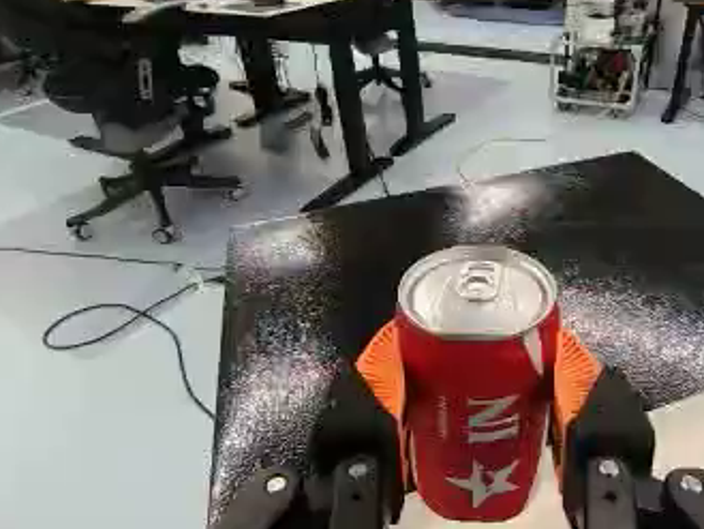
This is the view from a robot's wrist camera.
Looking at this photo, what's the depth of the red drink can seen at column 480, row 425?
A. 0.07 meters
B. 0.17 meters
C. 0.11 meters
B
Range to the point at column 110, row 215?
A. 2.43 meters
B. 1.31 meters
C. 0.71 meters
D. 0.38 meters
A
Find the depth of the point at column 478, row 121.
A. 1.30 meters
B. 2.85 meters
B
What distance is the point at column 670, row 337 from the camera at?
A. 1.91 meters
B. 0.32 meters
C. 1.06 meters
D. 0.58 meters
B
